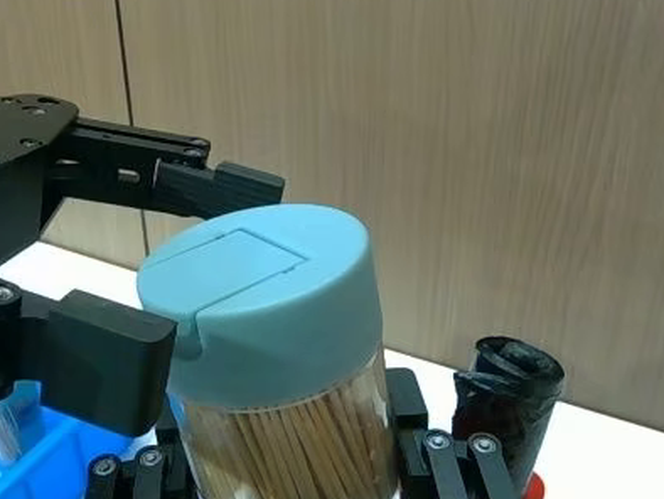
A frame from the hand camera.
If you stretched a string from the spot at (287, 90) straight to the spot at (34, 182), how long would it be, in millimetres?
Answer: 446
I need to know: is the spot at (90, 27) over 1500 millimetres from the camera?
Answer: no
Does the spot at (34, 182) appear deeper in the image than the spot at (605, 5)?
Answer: no
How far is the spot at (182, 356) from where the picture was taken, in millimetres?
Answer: 111
